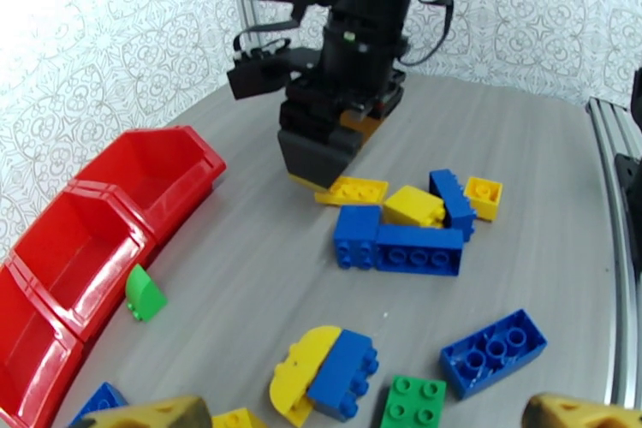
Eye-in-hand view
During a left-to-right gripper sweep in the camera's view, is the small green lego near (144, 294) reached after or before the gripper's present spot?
before
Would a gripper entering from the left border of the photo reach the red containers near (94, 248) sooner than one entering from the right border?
yes
